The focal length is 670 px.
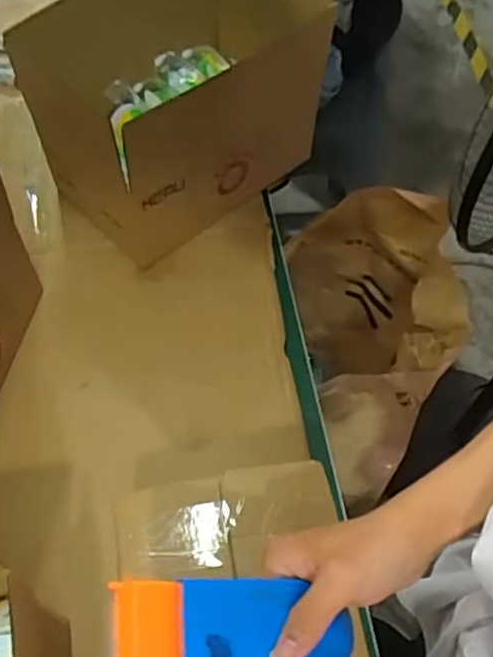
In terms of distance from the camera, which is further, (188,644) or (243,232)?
(243,232)

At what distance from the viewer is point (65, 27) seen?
760 millimetres

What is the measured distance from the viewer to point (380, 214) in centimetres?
111.7

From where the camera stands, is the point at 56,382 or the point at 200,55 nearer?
the point at 56,382

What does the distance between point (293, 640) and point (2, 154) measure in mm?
732

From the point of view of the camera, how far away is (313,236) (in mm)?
1151

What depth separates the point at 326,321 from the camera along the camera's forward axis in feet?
4.77

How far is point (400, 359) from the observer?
106.2cm

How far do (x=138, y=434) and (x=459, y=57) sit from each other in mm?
1927

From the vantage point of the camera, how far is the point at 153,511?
0.51 metres

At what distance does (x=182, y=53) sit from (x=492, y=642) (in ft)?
2.37

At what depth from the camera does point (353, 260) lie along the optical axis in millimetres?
1231

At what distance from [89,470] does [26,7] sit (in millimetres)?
778

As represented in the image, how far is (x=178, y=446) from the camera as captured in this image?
67.2 centimetres

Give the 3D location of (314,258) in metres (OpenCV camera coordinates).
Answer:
(0.118, -0.116, 1.227)

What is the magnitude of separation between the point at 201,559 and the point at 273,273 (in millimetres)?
392

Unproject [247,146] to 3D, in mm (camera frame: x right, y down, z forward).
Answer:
(-1, -188, 759)

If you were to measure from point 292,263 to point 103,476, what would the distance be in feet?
2.18

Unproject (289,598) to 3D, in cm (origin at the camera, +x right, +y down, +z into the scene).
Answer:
(2.5, 15.3, 35.9)

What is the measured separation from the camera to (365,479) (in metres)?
1.02

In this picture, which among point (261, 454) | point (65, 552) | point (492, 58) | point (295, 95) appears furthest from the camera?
point (492, 58)

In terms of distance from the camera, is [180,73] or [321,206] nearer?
[180,73]

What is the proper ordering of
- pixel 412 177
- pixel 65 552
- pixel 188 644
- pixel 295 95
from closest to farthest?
pixel 188 644, pixel 65 552, pixel 295 95, pixel 412 177
